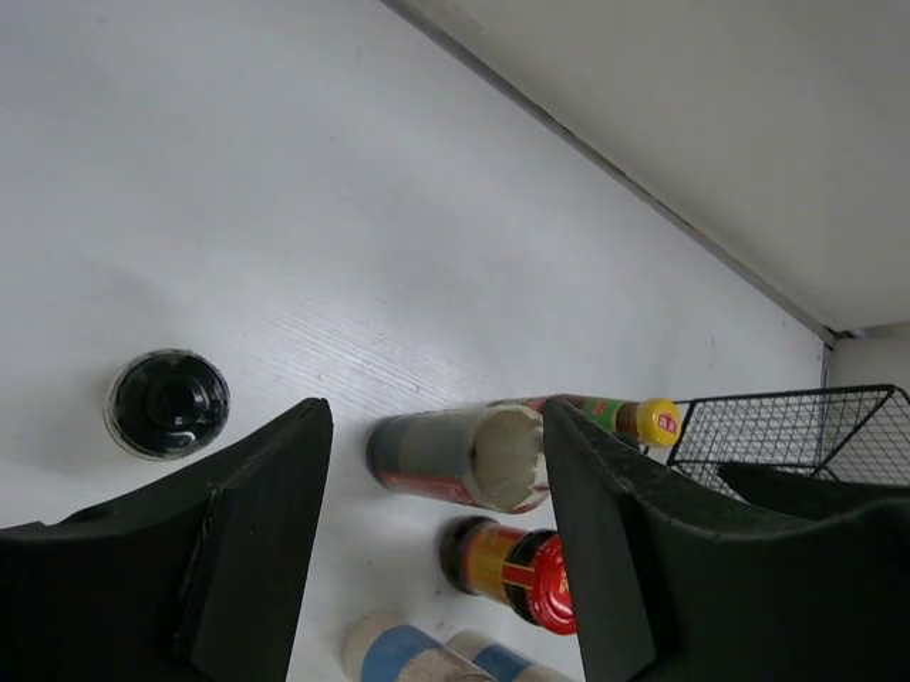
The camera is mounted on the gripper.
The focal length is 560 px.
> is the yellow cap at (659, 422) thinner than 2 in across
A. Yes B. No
A
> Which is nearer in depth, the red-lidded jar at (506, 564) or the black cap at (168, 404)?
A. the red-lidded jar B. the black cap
B
